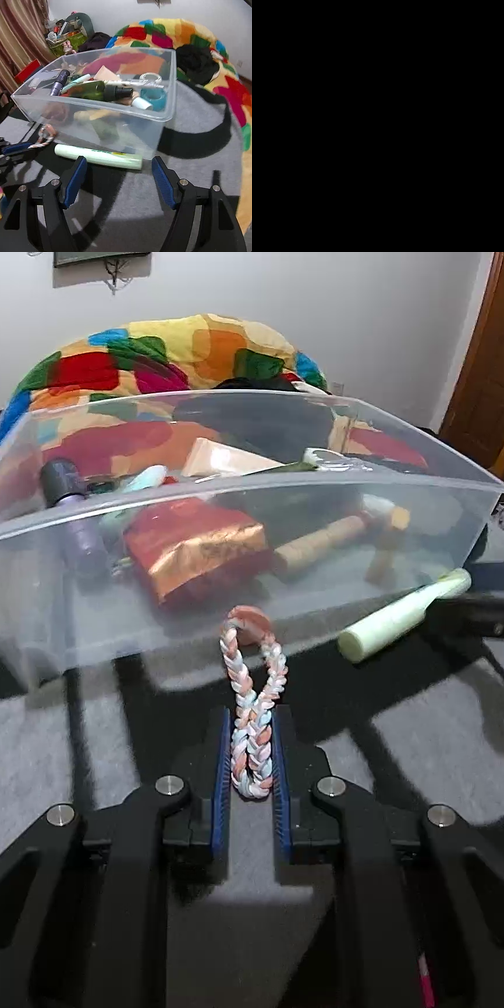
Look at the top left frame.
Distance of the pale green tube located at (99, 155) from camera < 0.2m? yes
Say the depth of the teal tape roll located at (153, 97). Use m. 0.170m
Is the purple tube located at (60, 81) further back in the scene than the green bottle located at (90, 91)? yes
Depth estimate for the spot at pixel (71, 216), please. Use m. 0.089m
